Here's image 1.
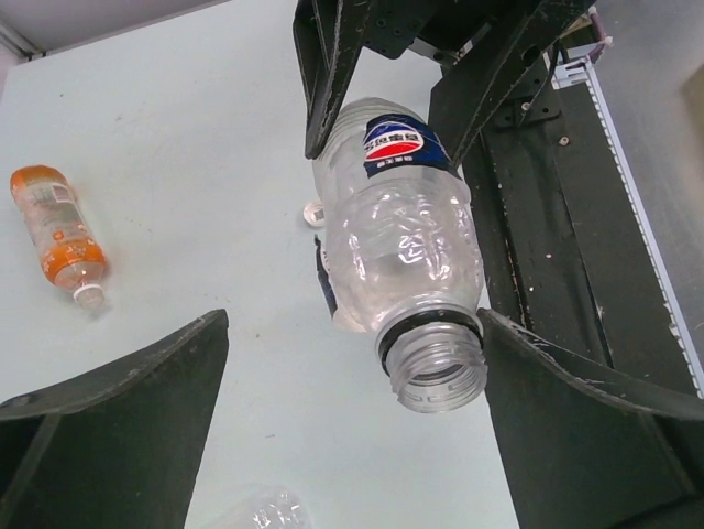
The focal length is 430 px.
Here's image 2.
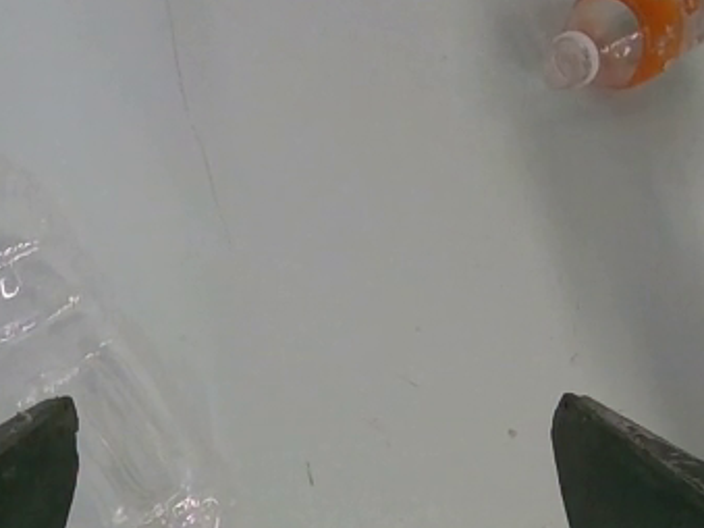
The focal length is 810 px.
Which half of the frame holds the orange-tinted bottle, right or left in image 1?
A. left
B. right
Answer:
A. left
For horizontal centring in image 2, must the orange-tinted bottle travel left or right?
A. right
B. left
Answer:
B. left
